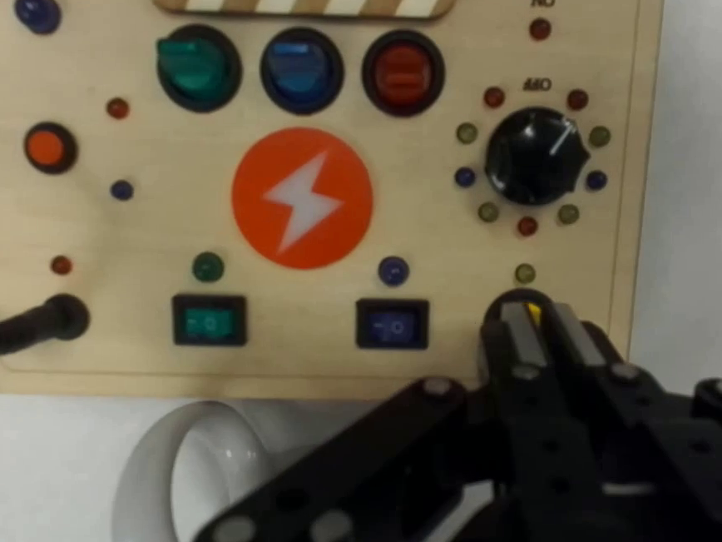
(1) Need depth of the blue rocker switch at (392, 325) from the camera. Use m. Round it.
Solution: 0.18 metres.
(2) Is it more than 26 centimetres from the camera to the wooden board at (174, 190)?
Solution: No.
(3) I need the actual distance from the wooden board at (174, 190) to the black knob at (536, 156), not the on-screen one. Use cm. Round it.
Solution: 10 centimetres.
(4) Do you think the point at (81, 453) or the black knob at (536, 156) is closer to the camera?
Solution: The black knob at (536, 156).
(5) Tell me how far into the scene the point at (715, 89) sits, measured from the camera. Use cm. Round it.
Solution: 19 centimetres.
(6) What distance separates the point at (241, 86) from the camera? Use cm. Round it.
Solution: 17 centimetres.
